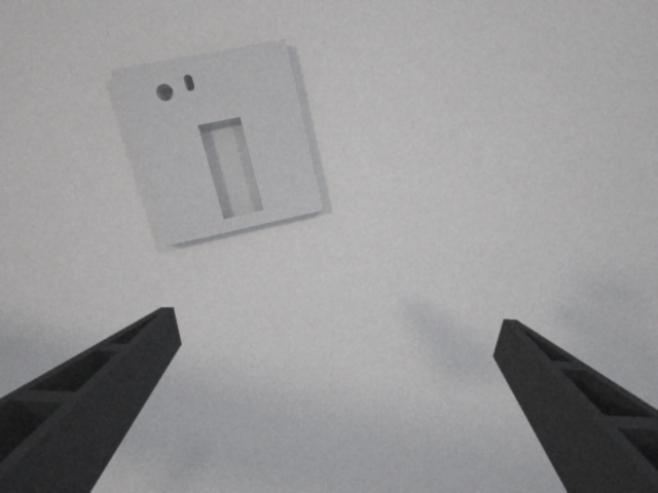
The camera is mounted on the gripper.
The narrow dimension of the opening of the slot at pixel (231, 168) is 29 mm.
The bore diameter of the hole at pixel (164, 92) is 11 mm.
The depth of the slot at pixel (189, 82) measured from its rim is 7 mm.
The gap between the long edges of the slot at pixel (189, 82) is 6 mm.
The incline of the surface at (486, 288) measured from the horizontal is 0 deg.
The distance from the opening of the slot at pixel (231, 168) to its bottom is 8 mm.
